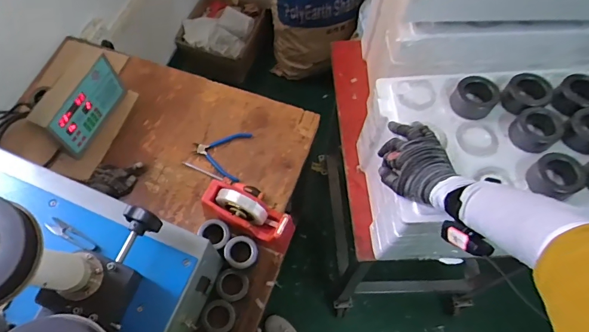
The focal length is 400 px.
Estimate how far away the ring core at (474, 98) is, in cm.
67.9
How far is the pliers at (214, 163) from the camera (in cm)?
98.1
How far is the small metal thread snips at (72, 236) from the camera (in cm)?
68.5
